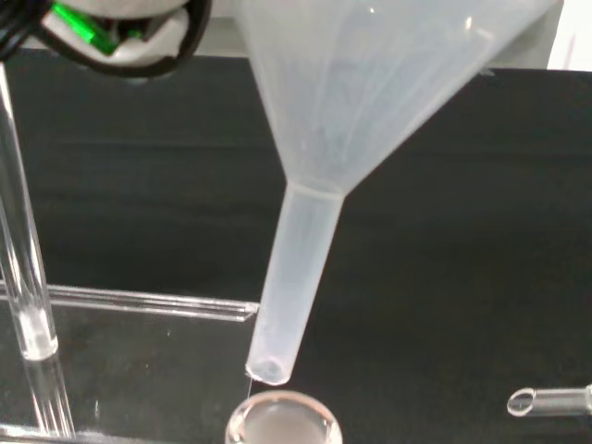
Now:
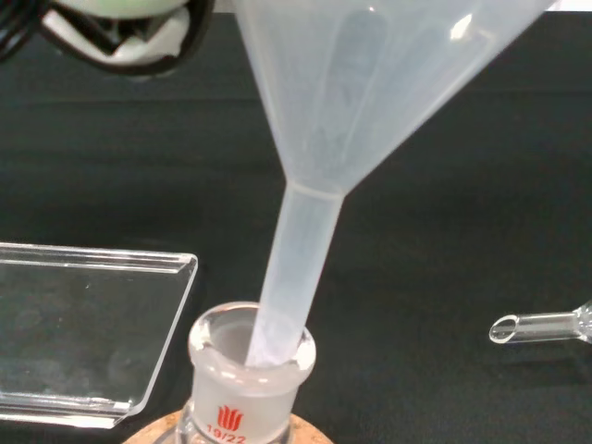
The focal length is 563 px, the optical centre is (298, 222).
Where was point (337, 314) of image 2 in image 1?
[372, 373]
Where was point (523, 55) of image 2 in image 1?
[542, 113]
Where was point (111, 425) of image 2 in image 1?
out of view
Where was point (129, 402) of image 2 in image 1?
out of view
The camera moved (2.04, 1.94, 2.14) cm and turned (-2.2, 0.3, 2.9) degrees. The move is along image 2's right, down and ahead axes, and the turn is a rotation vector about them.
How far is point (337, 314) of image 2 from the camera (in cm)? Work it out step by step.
In image 1: (372, 373)
Lens distortion: small
Without the rotation = (372, 373) rotated by (2.2, -0.3, -2.9) degrees = (375, 346)
Shift in x = 375 − 337 = 38 px
Pixels from centre = 375 − 298 = 77 px
Depth = (focal length × move right − pixels from centre × move ahead) ÷ shift = (563 × 2.04 − 77 × 2.14) ÷ 38 = (1148.52 − 164.78) ÷ 38 = 983.74 ÷ 38 = 25.9 cm
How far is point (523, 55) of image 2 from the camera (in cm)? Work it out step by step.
In image 1: (542, 113)
Lens distortion: small
Without the rotation = (542, 113) rotated by (2.2, -0.3, -2.9) degrees = (534, 78)
Shift in y = 78 − 55 = 23 px
Pixels from centre = 78 − 222 = -144 px
Depth = (focal length × move down − pixels from centre × move ahead) ÷ shift = (563 × 1.94 − (-144) × 2.14) ÷ 23 = (1092.22 − (-308.16)) ÷ 23 = 1400.38 ÷ 23 = 60.9 cm
